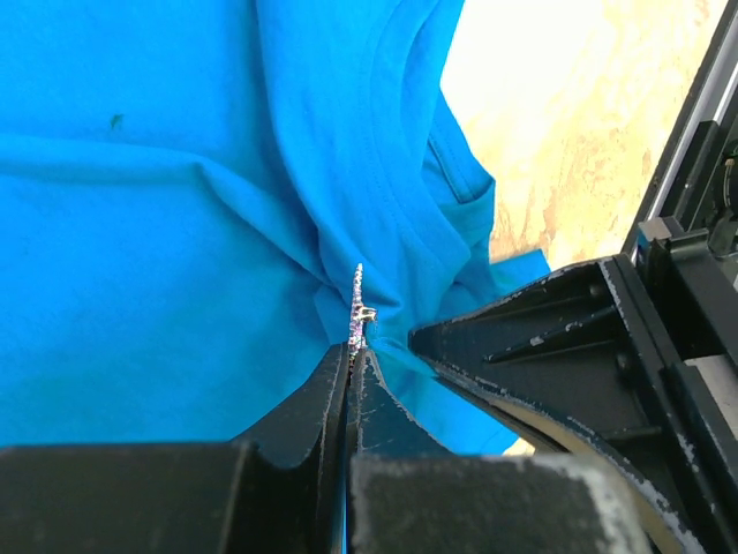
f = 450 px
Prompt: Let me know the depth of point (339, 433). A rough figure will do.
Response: 8 cm.

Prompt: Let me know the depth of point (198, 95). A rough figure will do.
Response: 19 cm.

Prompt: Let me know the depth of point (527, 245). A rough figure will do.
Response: 30 cm.

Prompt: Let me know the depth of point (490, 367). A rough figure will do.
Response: 16 cm.

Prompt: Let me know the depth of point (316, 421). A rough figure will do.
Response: 8 cm.

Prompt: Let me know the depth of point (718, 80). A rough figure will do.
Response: 37 cm.

